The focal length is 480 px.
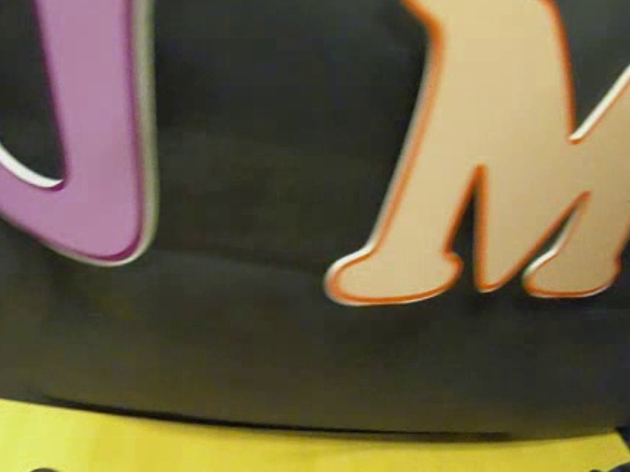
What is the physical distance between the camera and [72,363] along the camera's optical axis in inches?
18.81

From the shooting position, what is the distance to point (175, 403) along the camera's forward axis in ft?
1.73

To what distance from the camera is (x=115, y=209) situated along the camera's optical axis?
0.950ft

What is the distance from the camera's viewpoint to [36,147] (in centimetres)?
31.6

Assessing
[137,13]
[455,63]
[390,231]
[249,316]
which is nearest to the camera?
[137,13]

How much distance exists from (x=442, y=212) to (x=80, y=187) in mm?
268

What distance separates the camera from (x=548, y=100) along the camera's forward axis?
32.8cm

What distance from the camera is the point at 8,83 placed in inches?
11.17

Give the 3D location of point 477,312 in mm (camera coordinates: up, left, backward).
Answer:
(-81, -168, -455)

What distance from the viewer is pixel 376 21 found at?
0.992 feet

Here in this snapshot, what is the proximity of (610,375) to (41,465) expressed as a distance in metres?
0.82

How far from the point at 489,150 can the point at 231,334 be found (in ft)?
1.00

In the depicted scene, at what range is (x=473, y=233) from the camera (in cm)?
38.4

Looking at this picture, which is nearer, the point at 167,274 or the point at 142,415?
the point at 167,274

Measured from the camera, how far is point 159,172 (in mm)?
342

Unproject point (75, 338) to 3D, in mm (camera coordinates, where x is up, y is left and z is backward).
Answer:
(-122, 260, -452)

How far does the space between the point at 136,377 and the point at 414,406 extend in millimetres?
348

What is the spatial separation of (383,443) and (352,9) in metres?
0.62

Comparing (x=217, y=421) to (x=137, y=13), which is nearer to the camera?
(x=137, y=13)

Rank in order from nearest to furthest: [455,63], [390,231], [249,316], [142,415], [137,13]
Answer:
1. [137,13]
2. [455,63]
3. [390,231]
4. [249,316]
5. [142,415]

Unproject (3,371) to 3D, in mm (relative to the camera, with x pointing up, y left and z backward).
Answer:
(-184, 393, -478)

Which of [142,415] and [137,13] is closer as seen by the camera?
[137,13]

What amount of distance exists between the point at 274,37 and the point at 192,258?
0.706 ft
